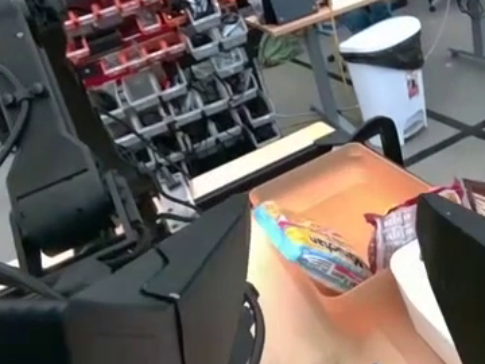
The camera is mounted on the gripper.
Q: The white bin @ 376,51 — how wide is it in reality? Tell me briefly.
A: Just about 0.35 metres.
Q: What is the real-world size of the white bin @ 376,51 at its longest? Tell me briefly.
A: I'd say 0.63 metres.
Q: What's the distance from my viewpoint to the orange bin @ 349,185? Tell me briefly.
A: Somewhere near 0.68 metres.
